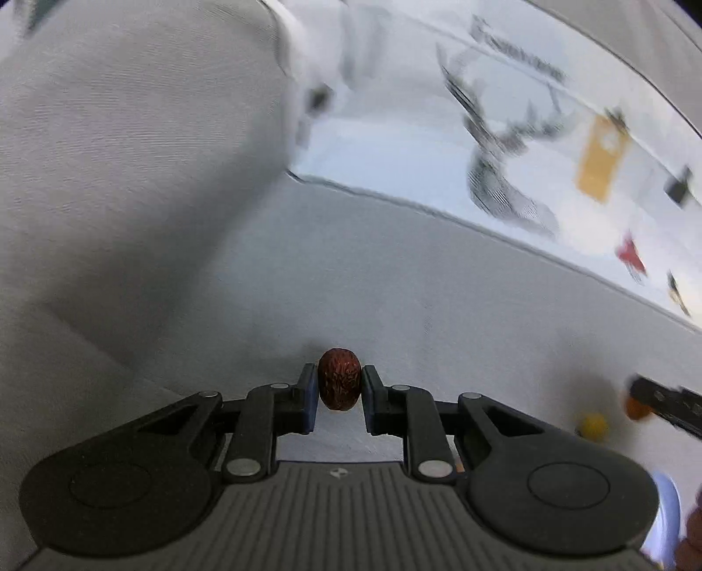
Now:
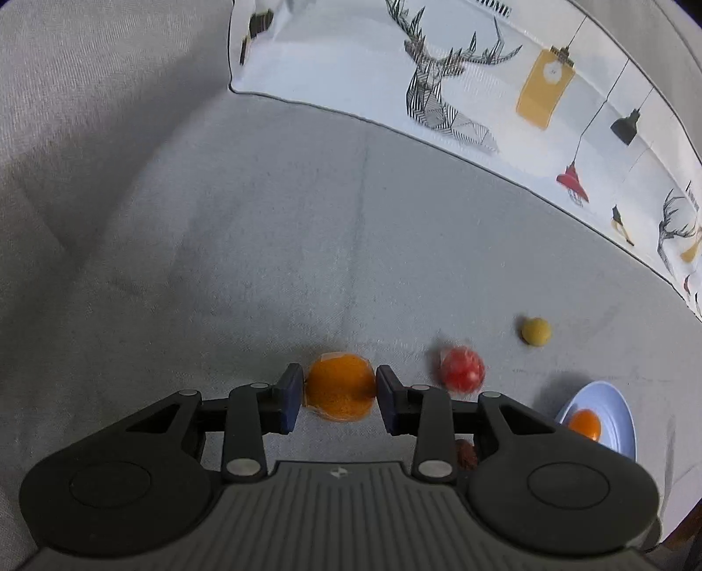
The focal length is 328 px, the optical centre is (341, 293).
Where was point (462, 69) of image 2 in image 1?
[520, 144]
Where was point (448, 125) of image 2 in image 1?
[509, 208]
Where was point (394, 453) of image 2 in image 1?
hidden
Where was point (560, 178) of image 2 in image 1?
[619, 254]
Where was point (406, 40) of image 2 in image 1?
[465, 115]
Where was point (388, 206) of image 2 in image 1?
[451, 307]
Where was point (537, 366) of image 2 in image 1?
hidden
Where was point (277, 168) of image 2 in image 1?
[338, 265]
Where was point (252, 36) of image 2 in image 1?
[309, 115]
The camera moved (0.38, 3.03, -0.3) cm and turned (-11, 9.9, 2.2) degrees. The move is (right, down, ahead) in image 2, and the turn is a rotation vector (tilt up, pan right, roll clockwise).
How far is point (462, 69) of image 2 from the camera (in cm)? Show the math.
In image 1: (520, 144)
Lens distortion: too large to triangulate
Depth ≈ 31.1 cm
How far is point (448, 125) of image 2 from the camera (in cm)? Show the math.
In image 1: (509, 208)
Lens distortion: too large to triangulate
Depth ≈ 32.0 cm
